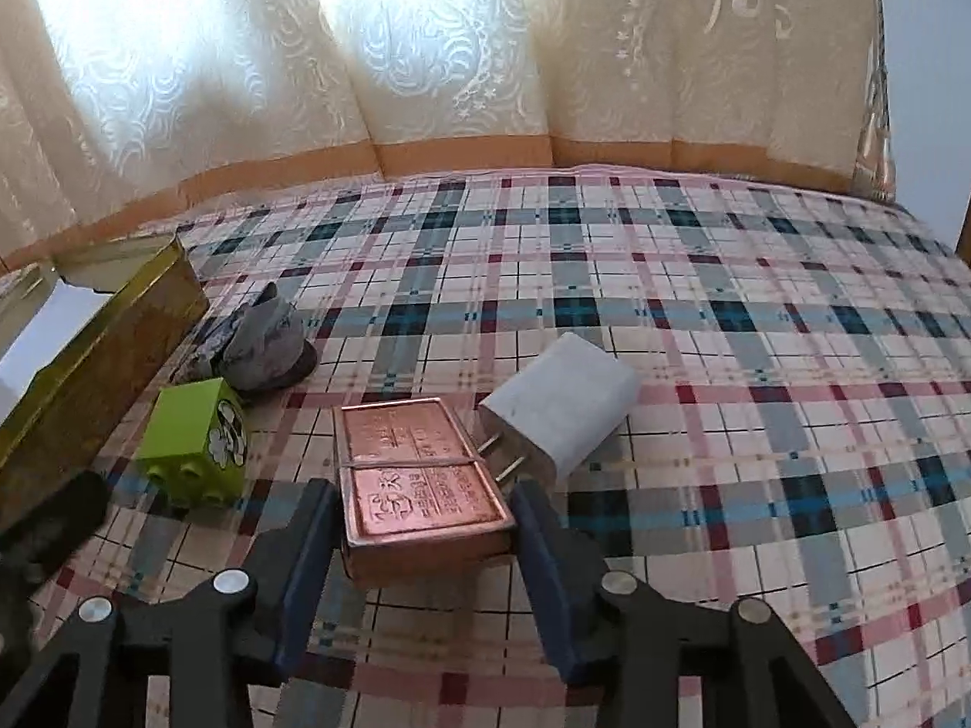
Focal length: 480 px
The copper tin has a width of 38 millimetres.
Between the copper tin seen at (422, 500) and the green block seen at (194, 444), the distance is 88 millimetres.
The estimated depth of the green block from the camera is 151 millimetres.
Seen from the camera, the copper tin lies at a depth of 115 millimetres.
